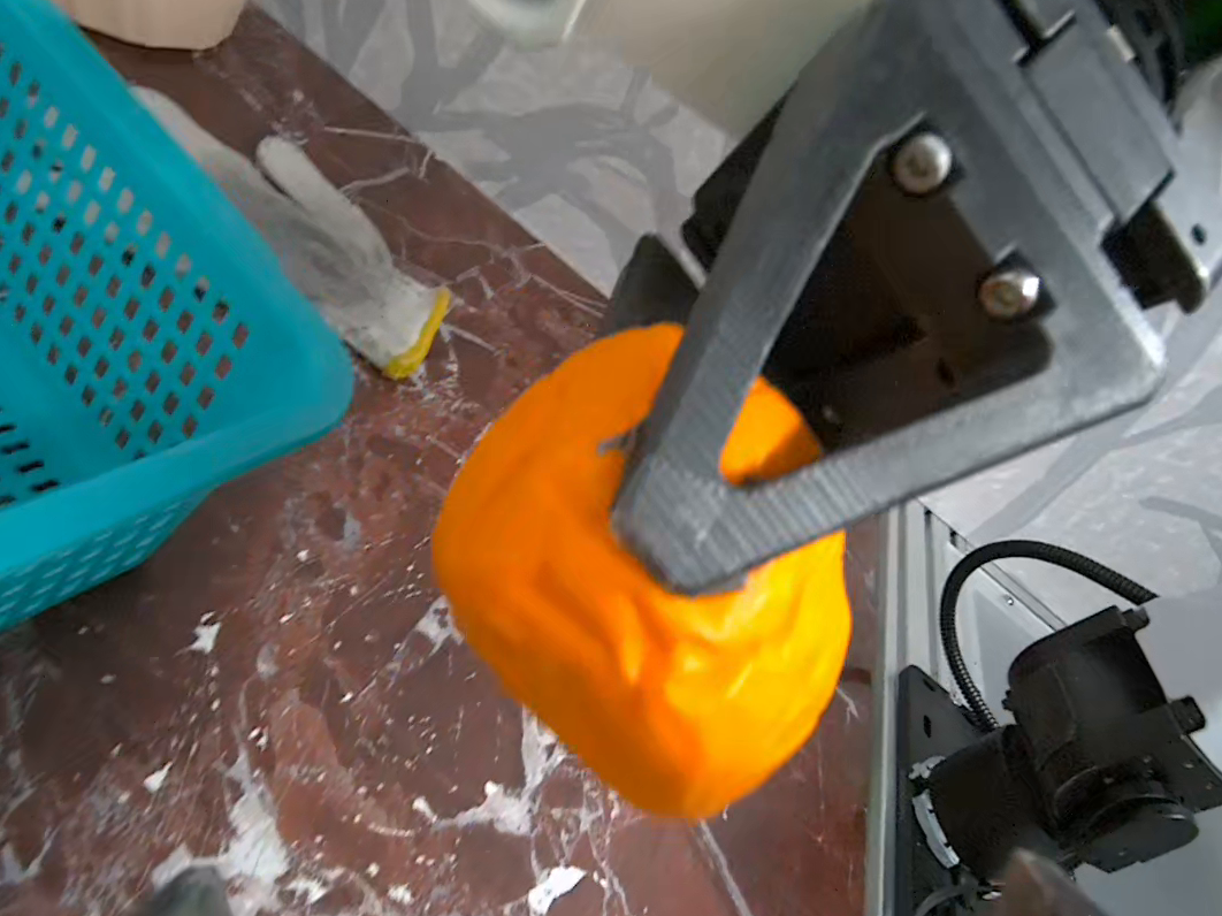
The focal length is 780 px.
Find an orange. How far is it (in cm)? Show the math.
Position in the image: (679, 691)
Edge pixels: (512, 407), (789, 758)
Size in the image = sqrt((789 - 512)^2 + (758 - 407)^2) = 447 px
Actual size ≈ 6.3 cm
Distance = focal length * actual size / size in the image = 780 * 6.3 / 447 = 11.0 cm
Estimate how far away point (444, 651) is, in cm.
33.6
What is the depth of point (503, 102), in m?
0.648
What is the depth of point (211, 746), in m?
0.263
